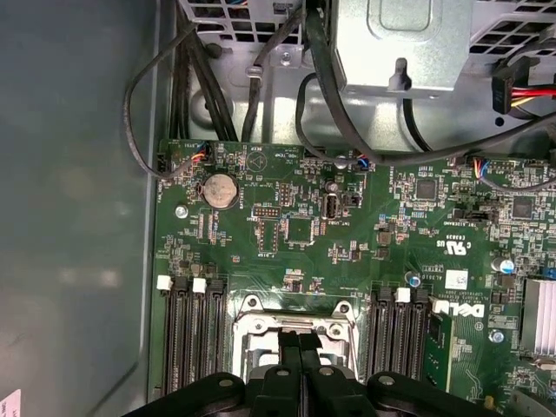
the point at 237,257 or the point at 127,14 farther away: The point at 237,257
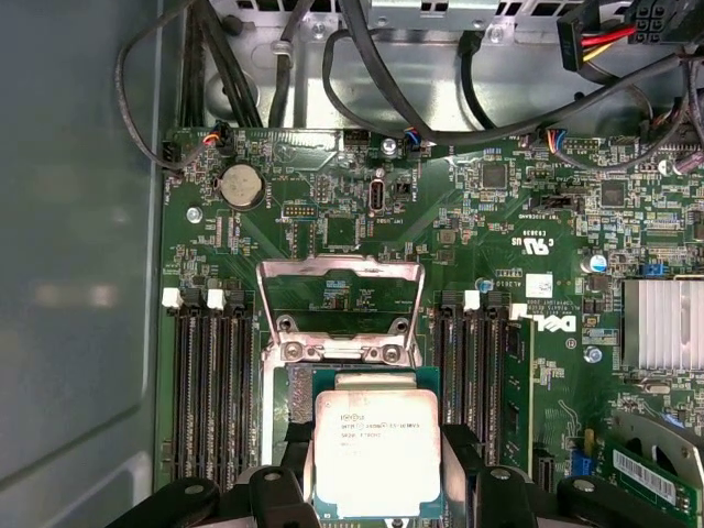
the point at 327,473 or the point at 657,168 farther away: The point at 657,168
